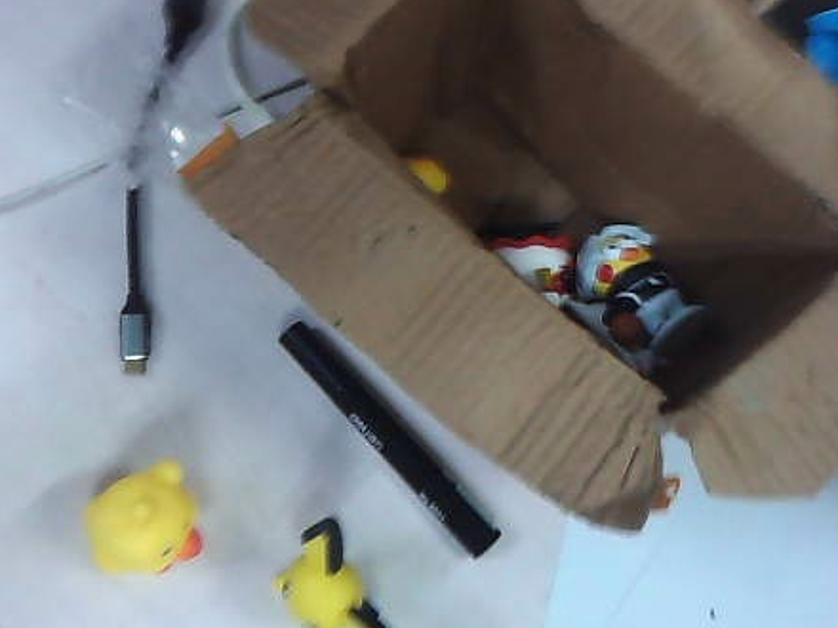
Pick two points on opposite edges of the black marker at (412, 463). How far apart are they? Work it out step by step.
True size ≈ 13.8 cm
Endpoints: (290, 328), (488, 547)
Apparent size = √((488 − 290)² + (547 − 328)²) = 295 px
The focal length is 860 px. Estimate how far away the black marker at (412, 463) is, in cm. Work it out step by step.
Distance from the camera = focal length × true size ÷ apparent size = 860 × 13.8 ÷ 295 = 40.2 cm
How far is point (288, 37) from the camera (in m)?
0.32
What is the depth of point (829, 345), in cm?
32.3
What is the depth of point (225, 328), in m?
0.41
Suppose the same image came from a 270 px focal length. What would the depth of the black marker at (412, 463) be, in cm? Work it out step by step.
Distance from the camera = focal length × true size ÷ apparent size = 270 × 13.8 ÷ 295 = 12.6 cm
